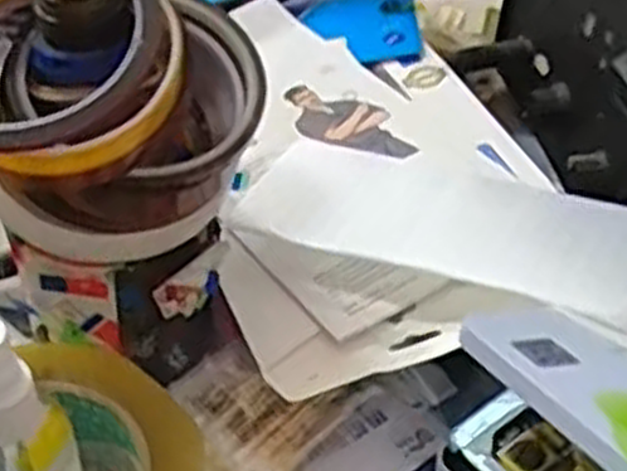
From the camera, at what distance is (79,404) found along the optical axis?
1.248ft

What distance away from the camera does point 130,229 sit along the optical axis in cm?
34.4

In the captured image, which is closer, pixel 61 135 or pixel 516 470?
pixel 61 135

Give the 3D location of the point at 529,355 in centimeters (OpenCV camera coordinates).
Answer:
(7.2, 4.1, 34.5)

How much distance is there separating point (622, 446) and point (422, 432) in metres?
0.12

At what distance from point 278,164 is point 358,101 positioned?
0.231 feet

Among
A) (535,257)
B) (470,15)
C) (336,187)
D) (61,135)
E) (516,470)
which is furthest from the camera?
(470,15)

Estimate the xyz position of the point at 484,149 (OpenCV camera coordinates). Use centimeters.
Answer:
(8.0, -4.1, 49.6)

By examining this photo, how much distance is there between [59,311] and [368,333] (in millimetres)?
125

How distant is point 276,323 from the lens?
421 millimetres

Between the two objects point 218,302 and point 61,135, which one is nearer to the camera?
point 61,135

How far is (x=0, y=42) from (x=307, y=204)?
153 millimetres

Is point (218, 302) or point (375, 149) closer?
point (218, 302)

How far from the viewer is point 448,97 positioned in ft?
1.74

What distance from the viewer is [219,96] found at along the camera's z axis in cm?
38.3

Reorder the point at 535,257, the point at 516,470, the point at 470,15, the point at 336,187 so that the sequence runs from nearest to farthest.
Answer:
the point at 516,470 < the point at 535,257 < the point at 336,187 < the point at 470,15

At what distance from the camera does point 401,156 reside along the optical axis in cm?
48.9

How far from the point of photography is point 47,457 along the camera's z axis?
0.29m

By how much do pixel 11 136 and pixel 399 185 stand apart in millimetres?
210

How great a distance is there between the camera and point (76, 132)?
0.999 ft

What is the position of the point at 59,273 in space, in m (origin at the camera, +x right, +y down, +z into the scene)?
(-0.095, 0.014, 0.368)

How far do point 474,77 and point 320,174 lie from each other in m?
0.16

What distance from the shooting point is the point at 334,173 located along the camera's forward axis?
473mm
